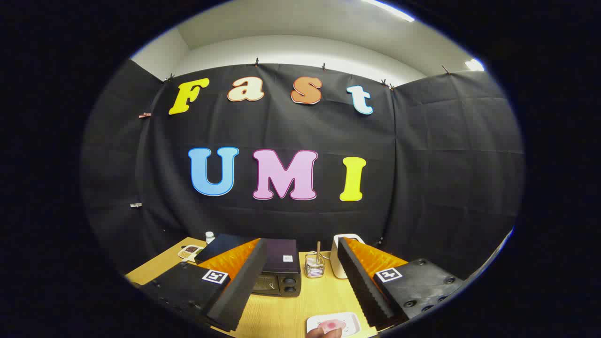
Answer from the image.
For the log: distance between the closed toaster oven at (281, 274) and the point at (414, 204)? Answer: Roughly 37.4 inches
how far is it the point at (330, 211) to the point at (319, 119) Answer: Roughly 26.3 inches
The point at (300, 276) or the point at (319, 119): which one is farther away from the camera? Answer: The point at (319, 119)
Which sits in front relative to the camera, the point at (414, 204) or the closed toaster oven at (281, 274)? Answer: The closed toaster oven at (281, 274)
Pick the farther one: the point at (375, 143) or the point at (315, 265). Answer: The point at (375, 143)
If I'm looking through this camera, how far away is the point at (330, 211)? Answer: Roughly 36.0 inches
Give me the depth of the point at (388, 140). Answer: Roughly 38.9 inches
